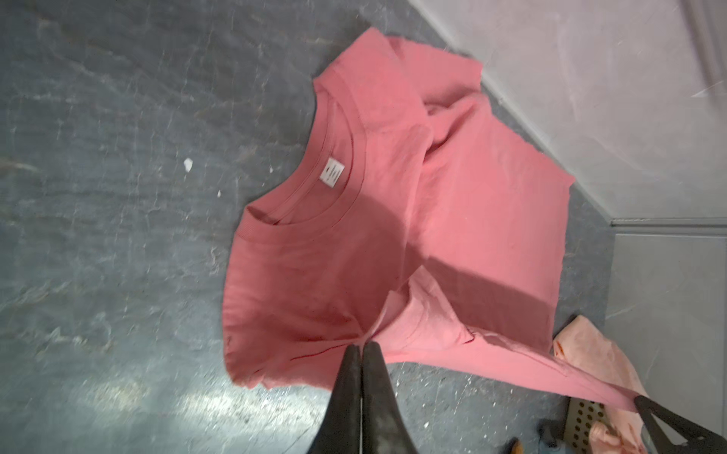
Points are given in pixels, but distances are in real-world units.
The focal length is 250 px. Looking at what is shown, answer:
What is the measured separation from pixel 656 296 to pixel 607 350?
249 mm

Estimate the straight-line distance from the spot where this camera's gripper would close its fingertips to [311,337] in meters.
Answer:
0.19

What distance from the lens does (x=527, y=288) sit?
0.49 meters

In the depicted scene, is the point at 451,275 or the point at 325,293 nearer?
the point at 325,293

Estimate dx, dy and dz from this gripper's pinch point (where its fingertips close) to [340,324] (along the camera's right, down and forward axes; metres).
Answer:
(-0.024, 0.060, 0.184)

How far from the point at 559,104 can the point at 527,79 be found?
0.09 m

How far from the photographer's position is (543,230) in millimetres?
520

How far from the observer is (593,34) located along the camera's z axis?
1.147ft

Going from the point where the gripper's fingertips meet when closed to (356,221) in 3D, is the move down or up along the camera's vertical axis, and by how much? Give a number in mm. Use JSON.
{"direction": "up", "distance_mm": 45}

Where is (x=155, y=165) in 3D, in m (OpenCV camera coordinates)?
(-0.178, -0.041, 0.218)

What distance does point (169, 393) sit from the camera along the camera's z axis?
0.22m

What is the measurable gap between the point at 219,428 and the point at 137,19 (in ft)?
1.13

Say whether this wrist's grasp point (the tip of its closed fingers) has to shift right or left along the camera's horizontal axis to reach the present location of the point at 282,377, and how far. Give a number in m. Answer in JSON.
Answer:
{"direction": "left", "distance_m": 0.077}

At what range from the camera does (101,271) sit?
0.656 ft

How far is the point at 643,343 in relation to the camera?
641 mm

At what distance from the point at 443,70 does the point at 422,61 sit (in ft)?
0.13

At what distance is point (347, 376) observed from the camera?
7.6cm

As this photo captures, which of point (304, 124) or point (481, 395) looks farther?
point (481, 395)

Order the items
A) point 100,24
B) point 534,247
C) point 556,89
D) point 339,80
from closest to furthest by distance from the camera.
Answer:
point 100,24 < point 339,80 < point 556,89 < point 534,247

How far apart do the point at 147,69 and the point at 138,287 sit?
173mm

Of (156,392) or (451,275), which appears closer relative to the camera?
(156,392)

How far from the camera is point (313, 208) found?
0.912ft

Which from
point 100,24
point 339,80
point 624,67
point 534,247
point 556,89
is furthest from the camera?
point 534,247

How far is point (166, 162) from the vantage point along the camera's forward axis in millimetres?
222

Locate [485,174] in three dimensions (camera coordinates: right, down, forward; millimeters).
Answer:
(203, -64, 424)

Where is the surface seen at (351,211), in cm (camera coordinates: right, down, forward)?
(-1.4, -0.5, 29.6)

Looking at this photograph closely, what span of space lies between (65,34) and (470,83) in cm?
45.9
